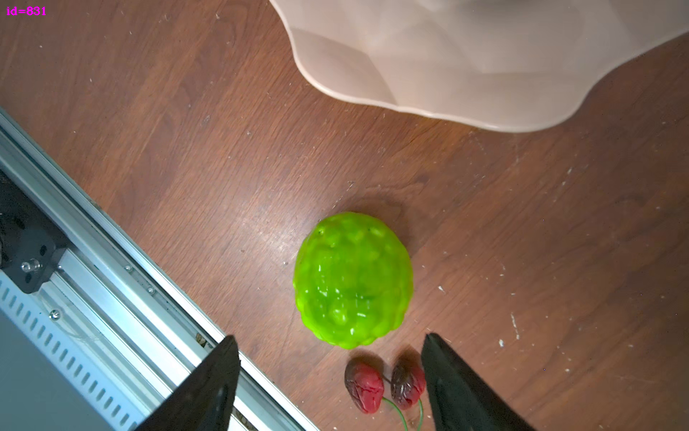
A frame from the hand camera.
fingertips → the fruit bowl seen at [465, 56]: 17 centimetres
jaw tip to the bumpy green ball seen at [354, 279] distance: 4 centimetres
